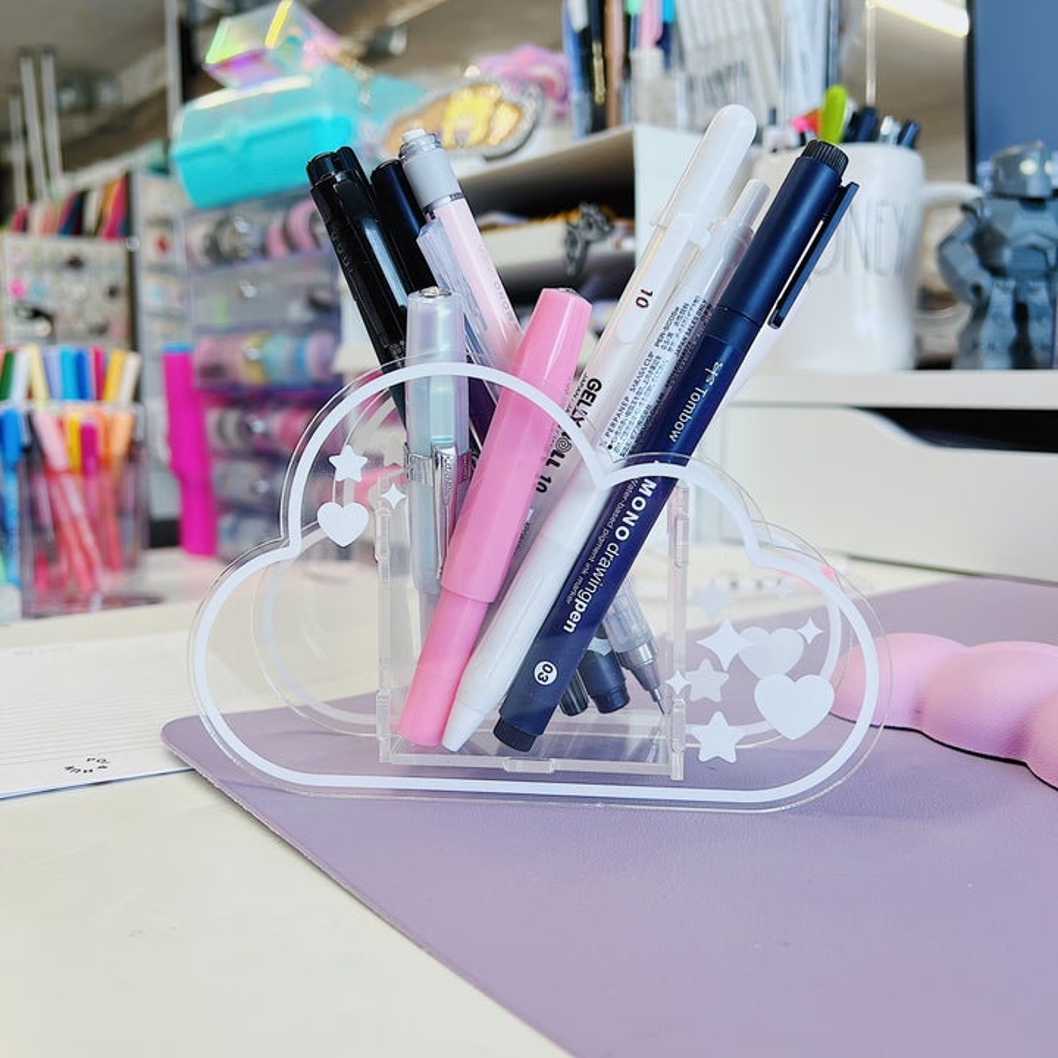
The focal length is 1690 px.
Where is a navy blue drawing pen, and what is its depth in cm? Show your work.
Position in the image: (679, 426)
Opposite edges: (507, 744), (838, 149)
Span in the image = √((838 − 507)² + (744 − 149)²) = 681 px
Real span ≈ 13.1 cm
Depth = focal length × real span ÷ span in the image = 1690 × 13.1 ÷ 681 = 32.5 cm
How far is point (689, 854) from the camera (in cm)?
30.9
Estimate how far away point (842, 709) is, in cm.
34.4
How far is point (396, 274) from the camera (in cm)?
33.9
